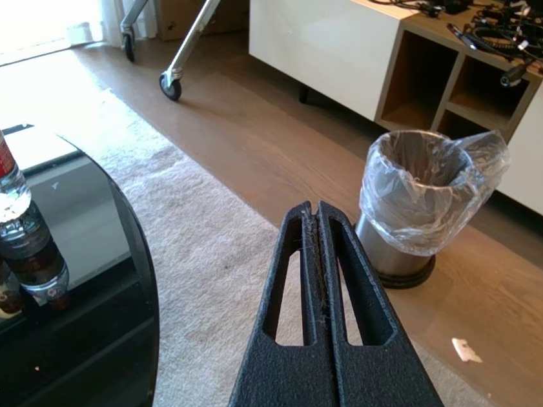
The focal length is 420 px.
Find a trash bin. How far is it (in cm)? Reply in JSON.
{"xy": [434, 173], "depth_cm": 91.7}
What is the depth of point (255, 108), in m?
1.524
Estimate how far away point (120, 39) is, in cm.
178.5
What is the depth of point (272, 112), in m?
1.511
